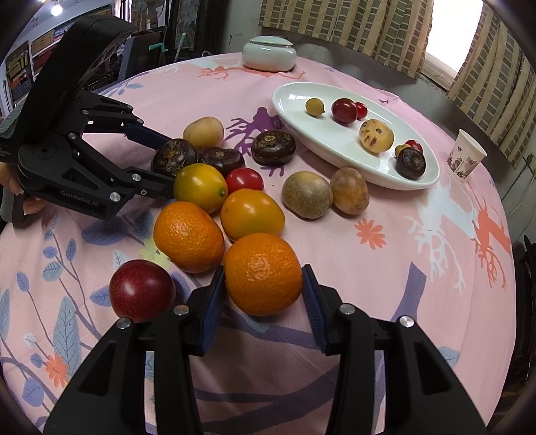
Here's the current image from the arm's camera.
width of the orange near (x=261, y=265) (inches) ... 1.6
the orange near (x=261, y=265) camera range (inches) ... 3.9
